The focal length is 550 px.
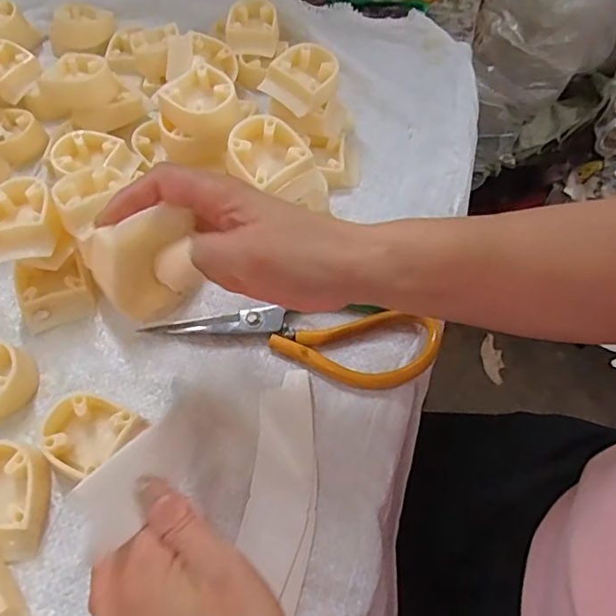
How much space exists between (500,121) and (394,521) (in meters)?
0.86

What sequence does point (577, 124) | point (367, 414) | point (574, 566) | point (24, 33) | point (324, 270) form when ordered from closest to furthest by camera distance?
point (324, 270) < point (574, 566) < point (367, 414) < point (24, 33) < point (577, 124)

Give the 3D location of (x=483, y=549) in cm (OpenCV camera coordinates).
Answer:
(12.0, 16.5, 38.9)

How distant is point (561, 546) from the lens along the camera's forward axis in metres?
0.31

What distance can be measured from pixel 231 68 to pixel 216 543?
1.321 ft

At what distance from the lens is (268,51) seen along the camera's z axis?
494 millimetres

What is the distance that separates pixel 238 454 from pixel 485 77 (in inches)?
35.90

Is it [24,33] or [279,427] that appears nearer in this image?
[279,427]

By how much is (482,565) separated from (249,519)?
0.17 metres

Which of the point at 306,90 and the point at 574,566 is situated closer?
the point at 574,566

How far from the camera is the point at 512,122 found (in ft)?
3.41

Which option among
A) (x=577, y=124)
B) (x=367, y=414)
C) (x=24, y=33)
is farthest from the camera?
(x=577, y=124)

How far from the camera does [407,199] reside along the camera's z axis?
0.43 meters

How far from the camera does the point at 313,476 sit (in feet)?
1.04

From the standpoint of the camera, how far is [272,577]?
11.53 inches

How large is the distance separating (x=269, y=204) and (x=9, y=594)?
23.6 centimetres

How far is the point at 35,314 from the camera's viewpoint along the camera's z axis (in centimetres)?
36.7

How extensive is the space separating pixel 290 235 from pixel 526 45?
0.93 m

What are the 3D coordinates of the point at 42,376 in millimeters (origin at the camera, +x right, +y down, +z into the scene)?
(-173, 45, 353)

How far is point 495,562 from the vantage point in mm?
377

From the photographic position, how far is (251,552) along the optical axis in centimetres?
29.8

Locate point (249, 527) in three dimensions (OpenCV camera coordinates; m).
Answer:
(-0.032, 0.119, 0.304)

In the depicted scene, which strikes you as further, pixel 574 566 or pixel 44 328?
pixel 44 328
